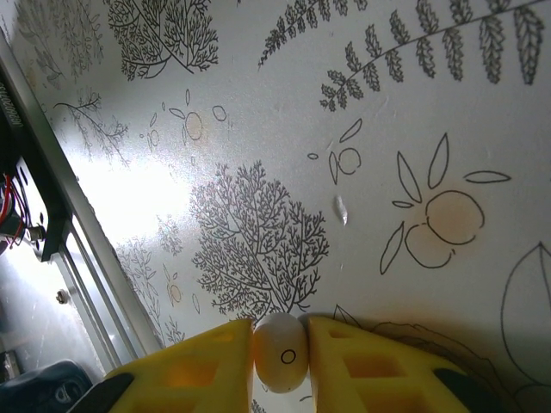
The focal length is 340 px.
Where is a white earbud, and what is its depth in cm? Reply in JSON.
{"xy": [281, 348], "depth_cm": 8.9}
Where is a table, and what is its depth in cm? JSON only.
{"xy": [344, 128], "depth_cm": 7.5}
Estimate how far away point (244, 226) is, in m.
0.104
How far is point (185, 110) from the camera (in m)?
0.112
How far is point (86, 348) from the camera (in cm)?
24.0
